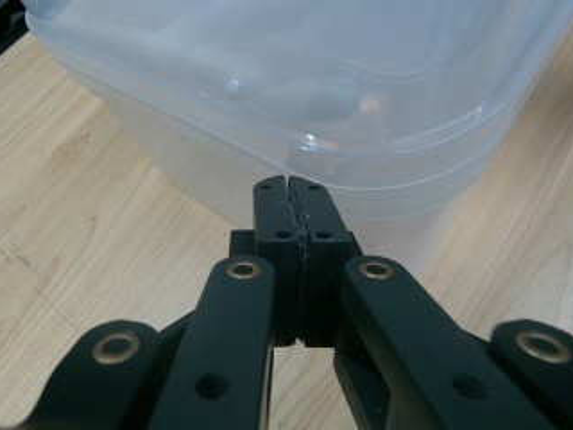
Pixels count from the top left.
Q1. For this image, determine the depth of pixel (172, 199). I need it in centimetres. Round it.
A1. ~23 centimetres

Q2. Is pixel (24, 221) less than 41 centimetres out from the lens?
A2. yes

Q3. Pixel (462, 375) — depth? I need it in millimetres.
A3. ~54 millimetres

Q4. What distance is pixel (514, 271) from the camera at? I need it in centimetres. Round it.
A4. ~18 centimetres

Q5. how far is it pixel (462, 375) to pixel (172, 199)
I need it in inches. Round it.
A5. ~8 inches

